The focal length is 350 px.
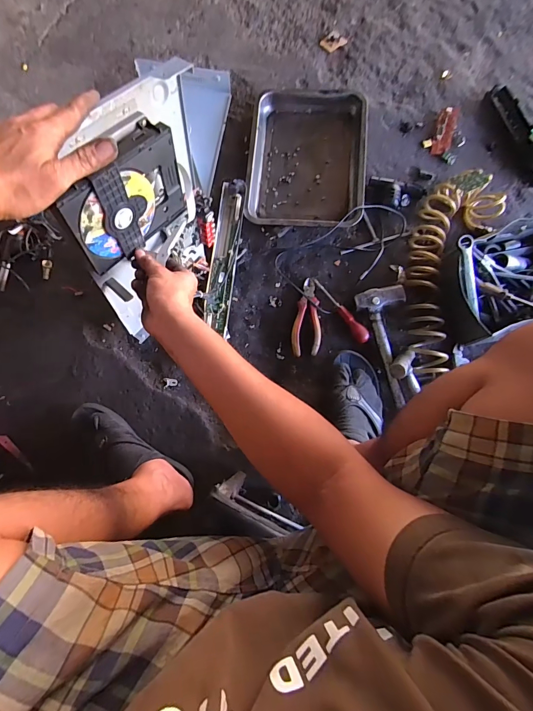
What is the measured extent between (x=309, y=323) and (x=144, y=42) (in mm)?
857

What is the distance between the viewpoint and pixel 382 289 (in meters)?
0.747

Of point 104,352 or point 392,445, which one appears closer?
point 392,445

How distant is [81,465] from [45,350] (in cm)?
26.5

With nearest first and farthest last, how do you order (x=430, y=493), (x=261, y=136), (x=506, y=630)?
1. (x=506, y=630)
2. (x=430, y=493)
3. (x=261, y=136)

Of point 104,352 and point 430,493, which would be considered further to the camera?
point 104,352

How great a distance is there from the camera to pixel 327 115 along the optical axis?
2.665 feet

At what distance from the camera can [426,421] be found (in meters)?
0.357

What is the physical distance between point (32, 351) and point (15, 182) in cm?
56.4

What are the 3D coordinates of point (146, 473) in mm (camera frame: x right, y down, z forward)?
(-207, 200, 600)

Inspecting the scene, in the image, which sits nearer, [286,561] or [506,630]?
[506,630]

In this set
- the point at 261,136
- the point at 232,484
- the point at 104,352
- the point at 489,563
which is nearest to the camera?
the point at 489,563

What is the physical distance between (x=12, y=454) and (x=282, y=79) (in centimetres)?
108.6

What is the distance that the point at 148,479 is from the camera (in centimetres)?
58.3

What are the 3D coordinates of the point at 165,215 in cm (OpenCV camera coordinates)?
(-15.4, -21.3, 50.7)

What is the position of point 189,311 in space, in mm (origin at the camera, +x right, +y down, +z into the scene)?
(-102, -59, 448)

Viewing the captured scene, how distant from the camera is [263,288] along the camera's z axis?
78.8cm

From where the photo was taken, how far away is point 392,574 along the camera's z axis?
270 mm

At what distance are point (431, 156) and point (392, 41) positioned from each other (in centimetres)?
34.1

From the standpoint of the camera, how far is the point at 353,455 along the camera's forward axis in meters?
0.384

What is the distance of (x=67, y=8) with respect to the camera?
84.8 centimetres

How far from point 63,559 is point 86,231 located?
34.7 centimetres

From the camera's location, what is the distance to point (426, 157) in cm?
83.1
